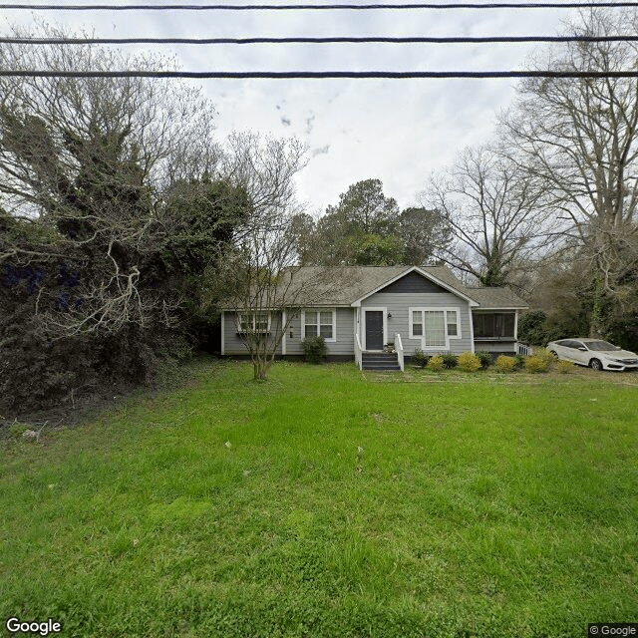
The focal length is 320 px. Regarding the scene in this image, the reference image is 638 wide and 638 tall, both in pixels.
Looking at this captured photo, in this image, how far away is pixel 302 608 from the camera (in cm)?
235

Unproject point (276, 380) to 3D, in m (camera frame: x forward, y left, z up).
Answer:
(10.28, 1.37, -1.98)

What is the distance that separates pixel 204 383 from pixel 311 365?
5139mm

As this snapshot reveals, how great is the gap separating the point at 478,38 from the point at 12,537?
6.99 meters

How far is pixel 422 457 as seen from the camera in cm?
471

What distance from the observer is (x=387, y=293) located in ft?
46.3

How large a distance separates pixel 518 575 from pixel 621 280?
745 inches

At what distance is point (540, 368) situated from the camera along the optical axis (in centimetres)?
1217

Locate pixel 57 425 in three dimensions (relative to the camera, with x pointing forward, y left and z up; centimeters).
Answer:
(632, 520, -211)

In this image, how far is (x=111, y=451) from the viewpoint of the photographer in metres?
5.09

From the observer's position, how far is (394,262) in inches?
1053

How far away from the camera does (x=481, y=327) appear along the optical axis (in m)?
15.8

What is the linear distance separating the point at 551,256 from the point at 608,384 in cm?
930

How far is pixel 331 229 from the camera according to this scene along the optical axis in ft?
38.6

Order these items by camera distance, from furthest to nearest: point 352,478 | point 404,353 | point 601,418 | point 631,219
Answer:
point 631,219
point 404,353
point 601,418
point 352,478

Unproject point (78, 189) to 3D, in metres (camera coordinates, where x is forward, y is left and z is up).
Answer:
(7.54, 5.71, 3.06)

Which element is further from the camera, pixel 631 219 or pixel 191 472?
pixel 631 219

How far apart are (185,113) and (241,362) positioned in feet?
31.1

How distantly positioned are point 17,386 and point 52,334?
125cm

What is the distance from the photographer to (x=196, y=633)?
7.27ft

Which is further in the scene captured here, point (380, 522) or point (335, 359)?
point (335, 359)

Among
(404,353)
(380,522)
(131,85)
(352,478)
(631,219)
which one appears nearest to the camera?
(380,522)

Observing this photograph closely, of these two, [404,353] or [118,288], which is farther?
[404,353]
